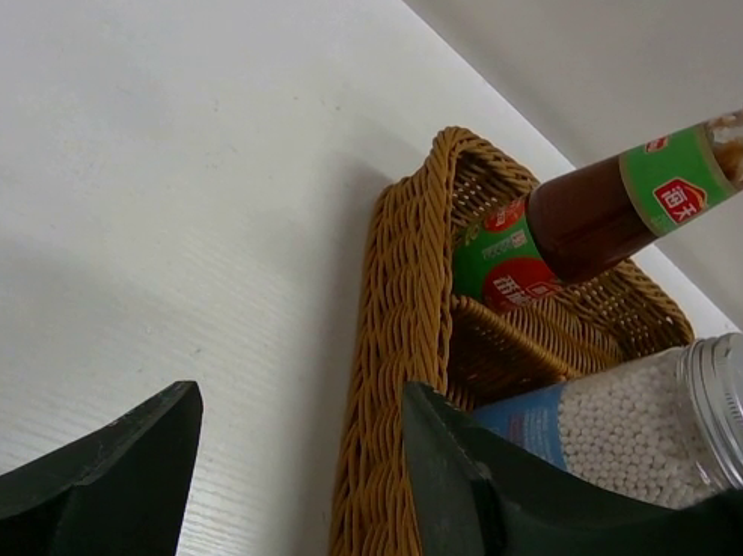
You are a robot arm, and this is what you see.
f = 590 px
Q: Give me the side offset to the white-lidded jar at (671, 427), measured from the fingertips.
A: 122mm to the right.
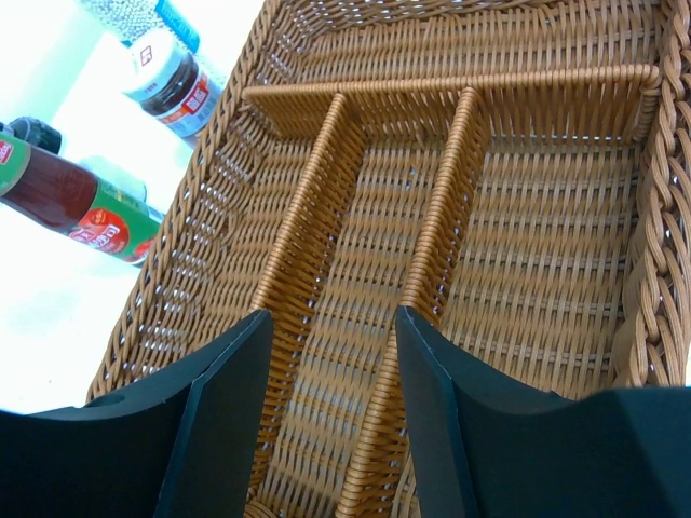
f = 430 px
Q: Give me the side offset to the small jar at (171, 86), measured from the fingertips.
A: 130mm to the left.
